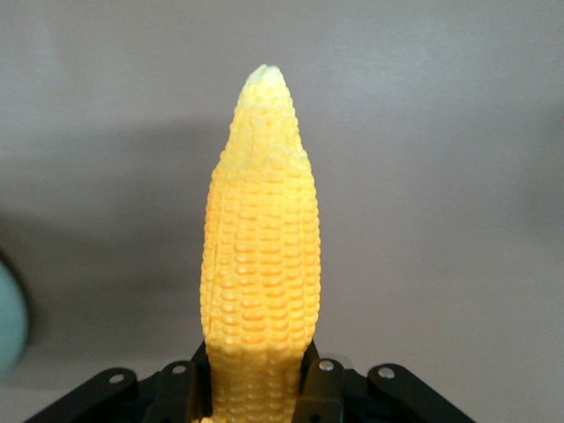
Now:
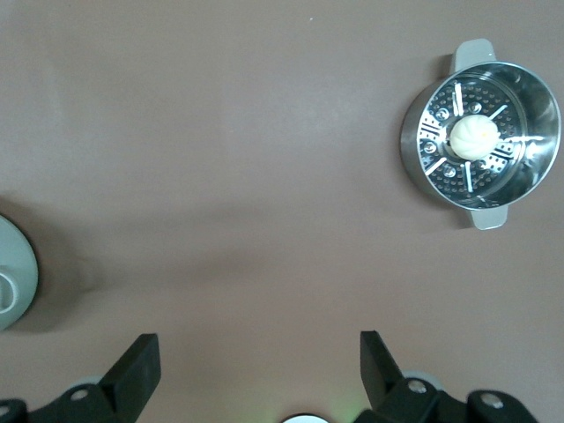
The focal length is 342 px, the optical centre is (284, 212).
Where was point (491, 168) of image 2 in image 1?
out of view
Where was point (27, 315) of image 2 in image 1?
[17, 369]
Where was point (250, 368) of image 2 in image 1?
out of view
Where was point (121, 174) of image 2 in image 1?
[158, 178]
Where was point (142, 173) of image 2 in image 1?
[193, 178]
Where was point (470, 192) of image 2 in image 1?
out of view
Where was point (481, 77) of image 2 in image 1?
out of view
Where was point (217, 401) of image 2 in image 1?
out of view
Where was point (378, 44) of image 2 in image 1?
out of view
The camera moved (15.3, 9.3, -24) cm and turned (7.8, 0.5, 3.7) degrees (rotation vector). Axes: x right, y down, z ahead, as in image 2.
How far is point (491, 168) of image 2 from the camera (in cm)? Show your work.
Match in image 1: out of view, so can't triangulate
Depth ≈ 62.4 cm
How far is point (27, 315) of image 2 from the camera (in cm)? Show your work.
Match in image 1: (17, 369)
Lens distortion: small
Corrected for the turn = (17, 369) rotated by (-7.8, -0.5, -3.7) degrees = (3, 450)
Parallax in y = 450 - 315 = 135 px
Pixels from centre = 450 - 212 = 238 px
Depth = (focal length × move down - pixels from centre × move ahead) / parallax = (342 × 9.3 - 238 × (-24)) / 135 = (3180.6 - (-5712)) / 135 = 8892.6 / 135 = 65.9 cm
